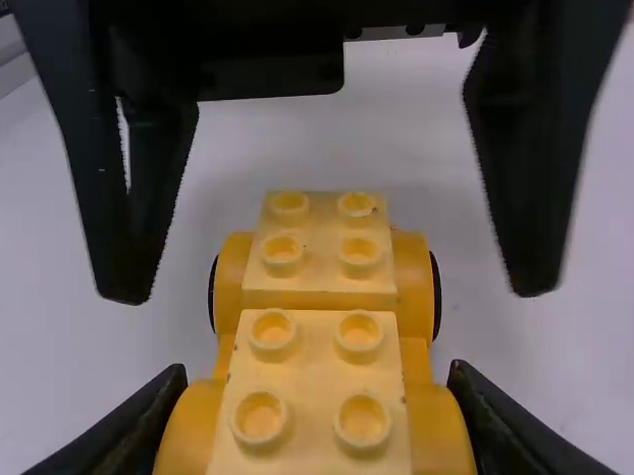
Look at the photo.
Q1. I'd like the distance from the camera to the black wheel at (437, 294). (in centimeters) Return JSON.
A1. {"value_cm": 10.6}

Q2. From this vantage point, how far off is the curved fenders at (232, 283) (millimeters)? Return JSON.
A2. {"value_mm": 100}

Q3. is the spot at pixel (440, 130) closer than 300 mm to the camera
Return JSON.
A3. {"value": true}

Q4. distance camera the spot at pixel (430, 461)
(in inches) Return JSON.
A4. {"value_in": 2.6}

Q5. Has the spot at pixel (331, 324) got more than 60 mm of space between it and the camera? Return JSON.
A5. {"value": true}

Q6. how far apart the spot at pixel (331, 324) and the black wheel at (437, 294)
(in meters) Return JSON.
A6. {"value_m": 0.041}

